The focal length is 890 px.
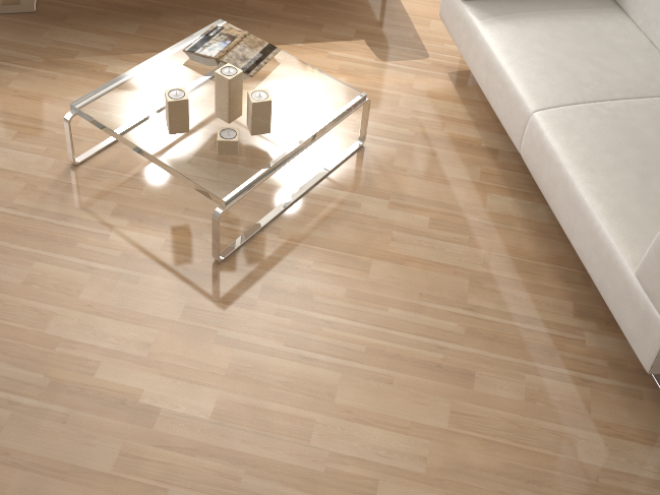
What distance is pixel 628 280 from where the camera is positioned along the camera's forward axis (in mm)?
2432

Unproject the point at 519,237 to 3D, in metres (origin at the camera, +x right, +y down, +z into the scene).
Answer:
(0.63, -0.04, 3.00)

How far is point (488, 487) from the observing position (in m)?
2.39

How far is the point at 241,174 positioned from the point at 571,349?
43.7 inches

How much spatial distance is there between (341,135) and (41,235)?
1121mm

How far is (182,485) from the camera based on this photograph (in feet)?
7.63

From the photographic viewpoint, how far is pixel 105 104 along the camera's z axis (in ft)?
9.60

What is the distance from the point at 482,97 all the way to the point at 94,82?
1536 mm

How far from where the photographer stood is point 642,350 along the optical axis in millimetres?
2425

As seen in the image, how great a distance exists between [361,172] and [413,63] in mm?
737

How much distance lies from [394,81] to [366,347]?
4.33ft

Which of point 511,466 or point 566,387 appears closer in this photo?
point 511,466

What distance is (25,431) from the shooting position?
2388mm

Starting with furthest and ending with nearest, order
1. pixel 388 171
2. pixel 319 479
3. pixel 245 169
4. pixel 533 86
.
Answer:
pixel 388 171 > pixel 533 86 > pixel 245 169 > pixel 319 479

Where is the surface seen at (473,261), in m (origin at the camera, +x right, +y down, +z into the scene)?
(0.46, 0.04, 2.91)

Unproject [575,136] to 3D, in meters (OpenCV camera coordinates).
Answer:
(0.77, -0.35, 2.77)

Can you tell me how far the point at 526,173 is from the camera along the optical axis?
3232mm

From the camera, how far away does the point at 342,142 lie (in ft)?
10.7

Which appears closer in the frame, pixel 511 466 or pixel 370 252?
pixel 511 466

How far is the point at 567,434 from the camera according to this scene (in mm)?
2510

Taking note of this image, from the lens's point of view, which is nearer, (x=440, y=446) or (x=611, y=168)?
(x=440, y=446)

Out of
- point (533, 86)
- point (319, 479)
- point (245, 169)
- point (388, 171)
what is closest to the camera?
point (319, 479)

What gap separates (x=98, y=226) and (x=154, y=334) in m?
0.48
